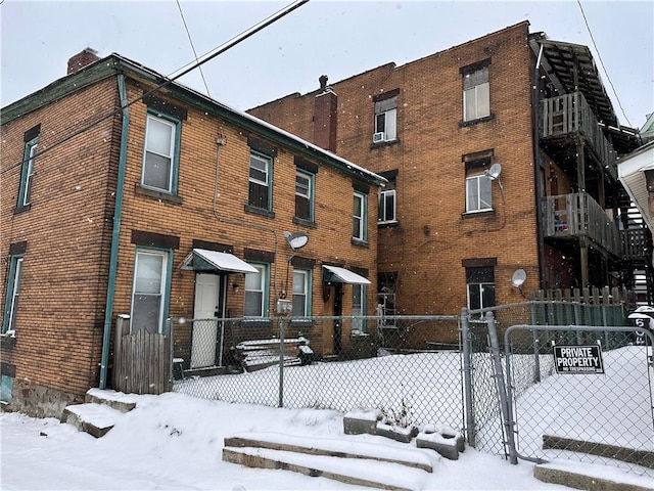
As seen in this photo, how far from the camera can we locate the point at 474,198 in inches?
643

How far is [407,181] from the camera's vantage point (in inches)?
705

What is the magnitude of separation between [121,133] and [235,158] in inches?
118

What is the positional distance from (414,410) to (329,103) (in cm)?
1417

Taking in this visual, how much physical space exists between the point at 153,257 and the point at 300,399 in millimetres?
4486

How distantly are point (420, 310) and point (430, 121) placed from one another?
727 centimetres

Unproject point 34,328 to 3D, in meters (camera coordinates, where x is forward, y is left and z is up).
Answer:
(9.75, 6.29, -1.79)

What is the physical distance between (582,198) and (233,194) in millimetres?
11008

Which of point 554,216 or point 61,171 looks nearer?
point 61,171

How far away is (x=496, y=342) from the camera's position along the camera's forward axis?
15.6 ft

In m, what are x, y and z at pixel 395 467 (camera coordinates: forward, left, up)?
(4.50, -0.68, -2.21)

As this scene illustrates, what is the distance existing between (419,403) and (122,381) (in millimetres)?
5225

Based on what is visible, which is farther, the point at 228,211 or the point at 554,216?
the point at 554,216

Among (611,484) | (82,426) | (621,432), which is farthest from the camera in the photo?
(82,426)

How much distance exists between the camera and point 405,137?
18.2 m

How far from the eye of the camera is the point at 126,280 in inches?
351

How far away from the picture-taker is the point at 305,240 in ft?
40.0

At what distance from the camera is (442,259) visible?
16.6 meters

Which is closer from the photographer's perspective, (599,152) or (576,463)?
(576,463)

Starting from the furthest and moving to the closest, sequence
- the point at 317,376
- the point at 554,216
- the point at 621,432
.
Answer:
the point at 554,216 > the point at 317,376 > the point at 621,432

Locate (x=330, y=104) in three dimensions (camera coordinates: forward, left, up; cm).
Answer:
(1797, -14, 556)

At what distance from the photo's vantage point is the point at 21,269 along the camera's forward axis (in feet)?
34.9

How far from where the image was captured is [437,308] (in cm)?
1644
